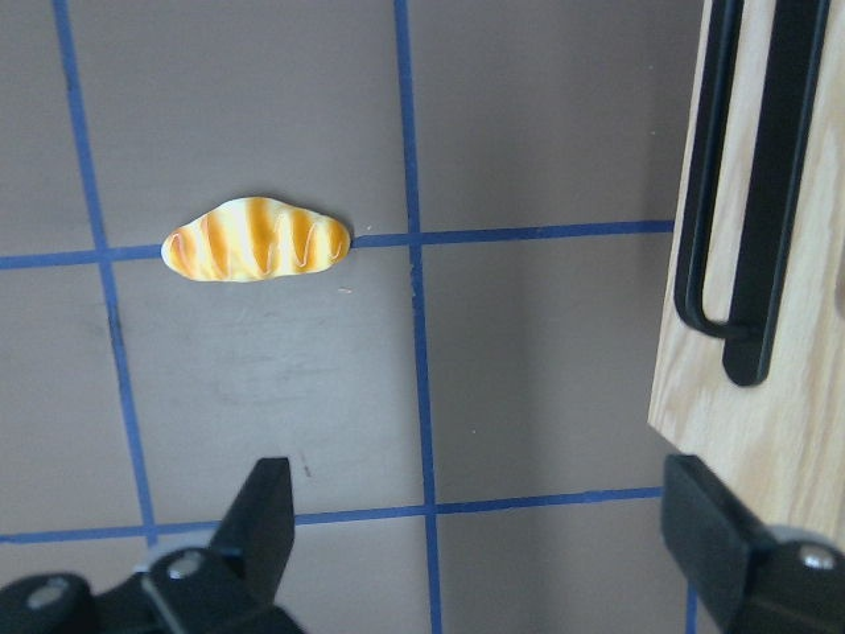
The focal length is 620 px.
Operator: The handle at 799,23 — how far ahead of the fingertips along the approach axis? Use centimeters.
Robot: 11.4 cm
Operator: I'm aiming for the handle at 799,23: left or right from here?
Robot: Right
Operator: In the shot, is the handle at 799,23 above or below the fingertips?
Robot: Above
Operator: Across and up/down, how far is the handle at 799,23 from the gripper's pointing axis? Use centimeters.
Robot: Right: 12.9 cm / up: 13.3 cm
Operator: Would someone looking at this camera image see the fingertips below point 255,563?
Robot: No
